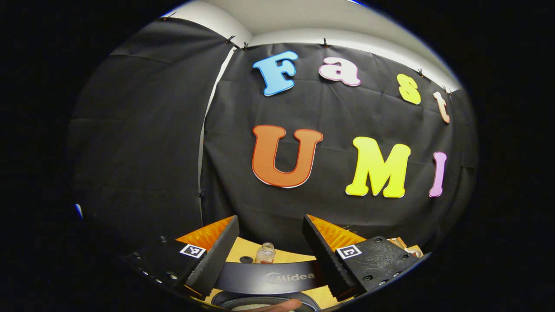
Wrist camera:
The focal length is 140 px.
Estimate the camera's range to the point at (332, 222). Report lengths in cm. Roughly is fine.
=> 48 centimeters
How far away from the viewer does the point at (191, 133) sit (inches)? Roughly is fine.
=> 24 inches
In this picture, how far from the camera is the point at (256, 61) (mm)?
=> 568 millimeters
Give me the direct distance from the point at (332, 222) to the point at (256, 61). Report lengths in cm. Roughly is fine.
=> 95 centimeters
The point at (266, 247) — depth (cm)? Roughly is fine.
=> 33 centimeters
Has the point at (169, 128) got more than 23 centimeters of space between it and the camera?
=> yes
